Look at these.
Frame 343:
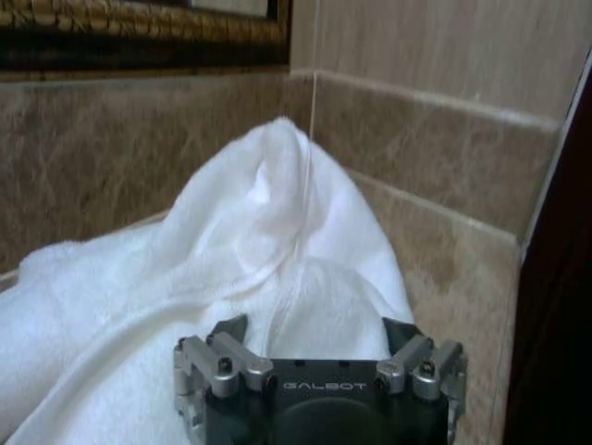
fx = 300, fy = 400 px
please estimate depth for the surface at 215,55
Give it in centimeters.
34.9 centimeters
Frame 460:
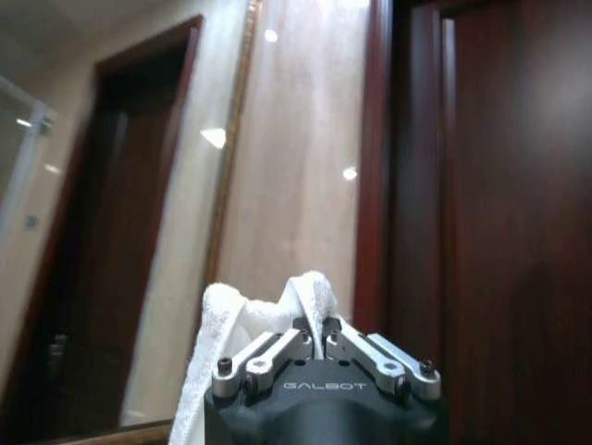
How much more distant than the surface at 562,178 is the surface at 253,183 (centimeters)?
28.8 centimeters
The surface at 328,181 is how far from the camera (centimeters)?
84.4 centimeters
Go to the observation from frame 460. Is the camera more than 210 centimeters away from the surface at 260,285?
Nope
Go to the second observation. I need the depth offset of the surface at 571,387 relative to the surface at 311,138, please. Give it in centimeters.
-32.6 centimeters
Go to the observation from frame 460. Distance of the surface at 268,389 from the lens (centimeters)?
11.9 centimeters
